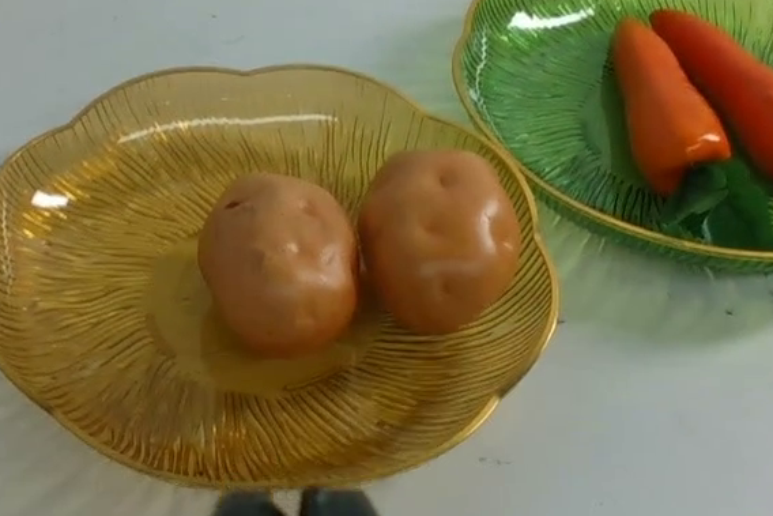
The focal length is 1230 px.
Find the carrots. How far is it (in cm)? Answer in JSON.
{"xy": [663, 109], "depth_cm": 59.9}
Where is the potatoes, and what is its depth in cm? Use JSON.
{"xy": [279, 263], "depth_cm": 48.0}
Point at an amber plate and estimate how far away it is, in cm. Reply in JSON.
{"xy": [71, 285], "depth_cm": 53.7}
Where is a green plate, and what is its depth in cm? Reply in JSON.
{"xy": [547, 81], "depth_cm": 65.3}
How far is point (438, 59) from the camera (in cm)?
67.6
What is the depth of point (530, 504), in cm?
48.9
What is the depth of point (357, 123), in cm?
59.2
